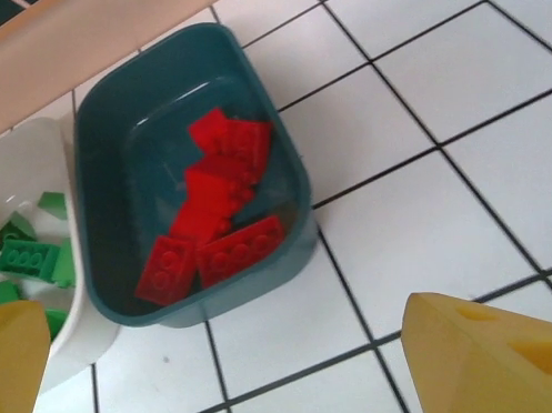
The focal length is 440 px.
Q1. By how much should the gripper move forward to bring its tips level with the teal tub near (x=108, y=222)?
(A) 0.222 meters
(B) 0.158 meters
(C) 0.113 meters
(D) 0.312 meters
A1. (A)

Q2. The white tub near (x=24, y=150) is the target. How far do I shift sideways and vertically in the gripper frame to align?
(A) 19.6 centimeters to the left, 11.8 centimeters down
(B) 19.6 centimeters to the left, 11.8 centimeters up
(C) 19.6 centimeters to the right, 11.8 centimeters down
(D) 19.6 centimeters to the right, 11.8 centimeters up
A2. (A)

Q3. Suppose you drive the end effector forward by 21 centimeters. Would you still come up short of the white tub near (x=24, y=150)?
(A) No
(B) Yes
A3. (B)

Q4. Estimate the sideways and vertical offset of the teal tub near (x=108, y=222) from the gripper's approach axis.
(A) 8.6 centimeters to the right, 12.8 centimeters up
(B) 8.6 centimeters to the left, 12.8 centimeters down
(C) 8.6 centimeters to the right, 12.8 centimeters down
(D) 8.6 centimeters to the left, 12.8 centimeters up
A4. (B)

